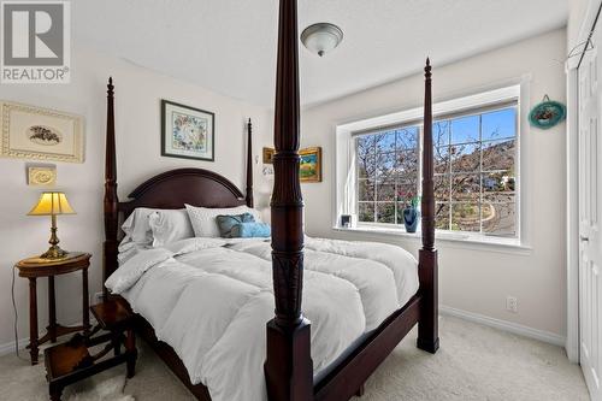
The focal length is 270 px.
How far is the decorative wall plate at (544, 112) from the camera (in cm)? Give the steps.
Opposite edges: (528, 113), (566, 113)
Physical size ≈ 29.7 cm
Size in the image = 566 - 528 = 38 px
Depth = focal length · physical size / size in the image = 270 · 29.7 / 38 = 211.0 cm
